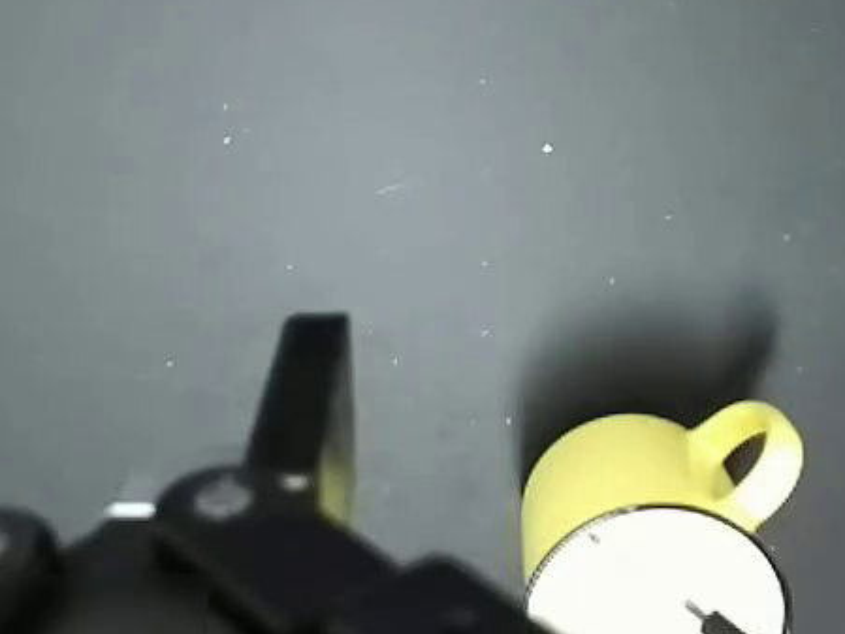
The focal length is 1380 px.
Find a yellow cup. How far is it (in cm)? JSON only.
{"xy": [627, 461], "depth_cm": 51.2}
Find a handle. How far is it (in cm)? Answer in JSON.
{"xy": [753, 420], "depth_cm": 52.3}
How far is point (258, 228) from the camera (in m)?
0.531
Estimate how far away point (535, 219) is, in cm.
53.4
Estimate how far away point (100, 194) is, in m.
0.525
